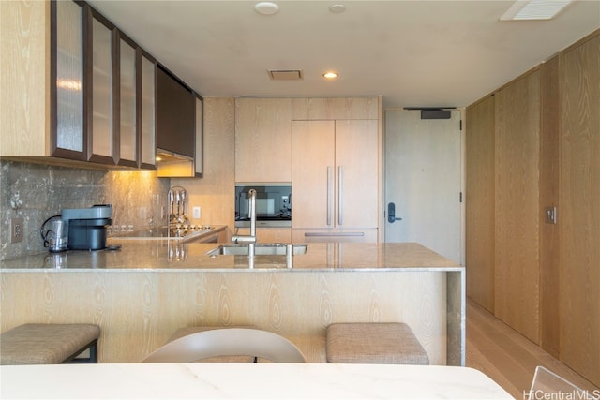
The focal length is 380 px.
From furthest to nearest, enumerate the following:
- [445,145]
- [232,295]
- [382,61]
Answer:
[445,145], [382,61], [232,295]

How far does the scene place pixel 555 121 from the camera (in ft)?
9.19

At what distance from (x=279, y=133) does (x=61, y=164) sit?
2179 millimetres

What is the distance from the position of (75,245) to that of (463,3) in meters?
2.57

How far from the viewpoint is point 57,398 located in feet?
2.34

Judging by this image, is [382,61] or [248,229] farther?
[248,229]

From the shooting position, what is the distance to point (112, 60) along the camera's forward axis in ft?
7.45

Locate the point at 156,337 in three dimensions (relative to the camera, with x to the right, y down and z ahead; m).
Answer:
(-0.70, 0.67, 1.85)

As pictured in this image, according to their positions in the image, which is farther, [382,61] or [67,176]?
[382,61]

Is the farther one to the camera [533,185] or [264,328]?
[533,185]

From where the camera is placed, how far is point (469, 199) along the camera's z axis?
446 centimetres

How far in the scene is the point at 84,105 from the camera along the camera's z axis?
1.99m

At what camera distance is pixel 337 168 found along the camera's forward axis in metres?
3.96

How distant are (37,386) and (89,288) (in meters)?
1.18

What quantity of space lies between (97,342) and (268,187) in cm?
240

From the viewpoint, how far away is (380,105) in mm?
3941

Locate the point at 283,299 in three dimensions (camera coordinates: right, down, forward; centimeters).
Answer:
(-8, 49, 187)

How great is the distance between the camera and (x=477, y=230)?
4.23 metres

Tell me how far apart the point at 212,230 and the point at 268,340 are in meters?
2.62

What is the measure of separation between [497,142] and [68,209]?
3.66m

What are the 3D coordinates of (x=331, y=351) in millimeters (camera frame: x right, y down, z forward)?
(126, 611, 1521)

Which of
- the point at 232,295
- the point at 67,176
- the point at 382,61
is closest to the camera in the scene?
the point at 232,295

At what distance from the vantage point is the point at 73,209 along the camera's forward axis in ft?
7.41
